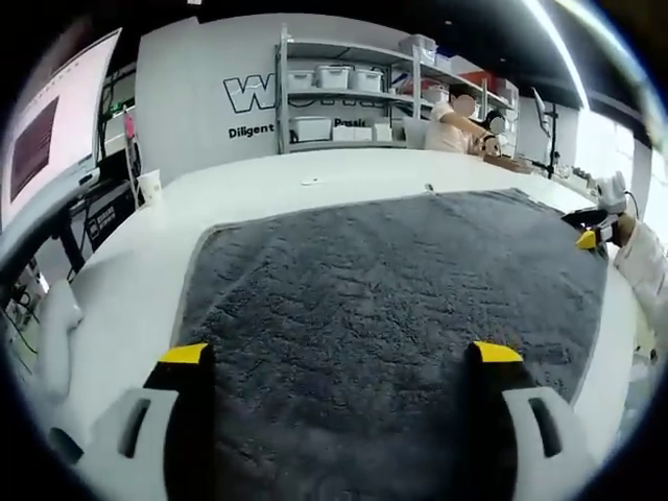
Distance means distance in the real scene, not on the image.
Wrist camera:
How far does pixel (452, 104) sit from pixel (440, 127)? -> Estimated: 23.7 centimetres.
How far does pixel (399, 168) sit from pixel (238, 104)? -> Estimated: 235.0 centimetres.
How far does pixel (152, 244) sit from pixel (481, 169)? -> Estimated: 101.8 centimetres.
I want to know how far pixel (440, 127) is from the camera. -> Somewhere near 123.4 centimetres.
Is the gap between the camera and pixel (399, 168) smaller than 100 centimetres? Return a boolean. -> True
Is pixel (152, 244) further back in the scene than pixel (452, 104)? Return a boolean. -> False
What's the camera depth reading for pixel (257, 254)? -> 19.4 centimetres or so.
